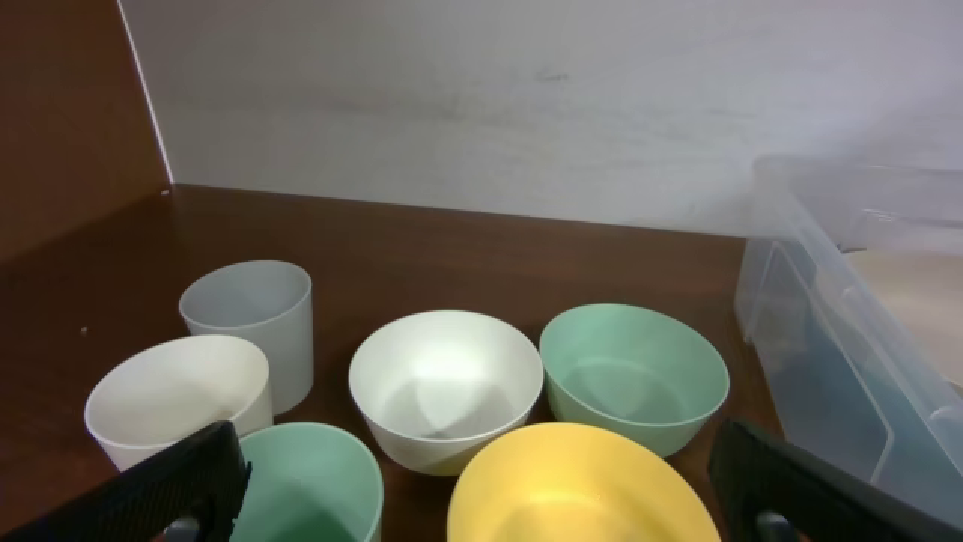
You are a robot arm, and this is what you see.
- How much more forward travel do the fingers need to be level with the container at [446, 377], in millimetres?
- Roughly 213 mm
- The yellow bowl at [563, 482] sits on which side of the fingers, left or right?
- Right
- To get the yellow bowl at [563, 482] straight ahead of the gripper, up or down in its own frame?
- Down
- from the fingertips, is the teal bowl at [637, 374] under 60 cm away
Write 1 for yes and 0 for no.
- 1
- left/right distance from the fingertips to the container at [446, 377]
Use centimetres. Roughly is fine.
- 3 cm left
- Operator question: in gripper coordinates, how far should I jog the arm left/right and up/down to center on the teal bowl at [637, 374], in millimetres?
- 115 mm right; 158 mm down
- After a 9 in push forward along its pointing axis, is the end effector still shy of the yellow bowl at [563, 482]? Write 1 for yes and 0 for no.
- 0
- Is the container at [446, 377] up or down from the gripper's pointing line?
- Down
